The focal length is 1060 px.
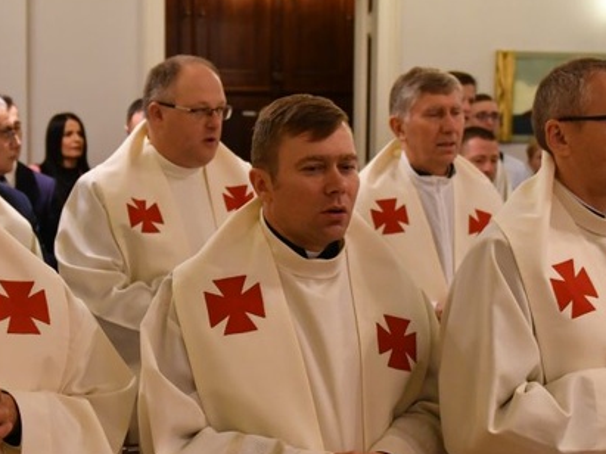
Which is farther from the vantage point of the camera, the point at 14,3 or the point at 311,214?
the point at 14,3

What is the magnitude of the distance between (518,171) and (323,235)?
5.63 meters

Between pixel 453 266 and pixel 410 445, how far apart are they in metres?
1.98

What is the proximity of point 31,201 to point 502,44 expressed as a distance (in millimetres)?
5123

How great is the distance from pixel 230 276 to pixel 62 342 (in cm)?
44

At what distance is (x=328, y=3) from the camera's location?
12.2 metres

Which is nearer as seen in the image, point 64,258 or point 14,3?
point 64,258

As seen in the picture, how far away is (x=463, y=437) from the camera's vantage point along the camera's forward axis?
100 inches

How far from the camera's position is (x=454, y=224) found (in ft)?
14.7

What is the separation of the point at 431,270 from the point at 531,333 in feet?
5.58

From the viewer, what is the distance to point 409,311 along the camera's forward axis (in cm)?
277

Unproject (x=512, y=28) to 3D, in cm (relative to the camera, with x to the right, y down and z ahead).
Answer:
(195, -184, 990)

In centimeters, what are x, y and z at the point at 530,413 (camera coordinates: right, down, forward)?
(53, 43, 250)

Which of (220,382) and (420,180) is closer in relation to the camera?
(220,382)

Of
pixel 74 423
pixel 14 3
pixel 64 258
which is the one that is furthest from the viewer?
pixel 14 3

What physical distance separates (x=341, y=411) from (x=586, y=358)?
2.06 feet

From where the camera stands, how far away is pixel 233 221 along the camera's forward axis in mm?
2725

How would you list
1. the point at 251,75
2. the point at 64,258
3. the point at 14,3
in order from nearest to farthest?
the point at 64,258
the point at 14,3
the point at 251,75

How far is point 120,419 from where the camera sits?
258cm

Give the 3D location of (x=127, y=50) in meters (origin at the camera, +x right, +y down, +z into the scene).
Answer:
(-1.49, -1.50, 8.97)

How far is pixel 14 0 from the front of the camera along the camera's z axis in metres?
8.52

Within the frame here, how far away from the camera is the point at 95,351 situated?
8.68 ft

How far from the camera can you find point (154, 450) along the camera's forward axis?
8.11 feet
